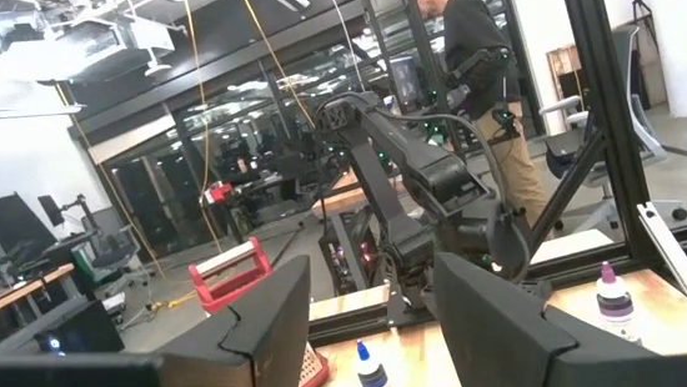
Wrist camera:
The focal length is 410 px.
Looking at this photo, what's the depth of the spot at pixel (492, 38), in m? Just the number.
1.943
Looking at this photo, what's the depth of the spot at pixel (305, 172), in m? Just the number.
4.755
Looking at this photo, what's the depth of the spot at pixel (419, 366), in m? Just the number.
0.603
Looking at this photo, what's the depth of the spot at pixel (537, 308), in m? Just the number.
0.072
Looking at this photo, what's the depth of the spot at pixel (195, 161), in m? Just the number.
4.851
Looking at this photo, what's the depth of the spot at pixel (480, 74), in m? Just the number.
1.961
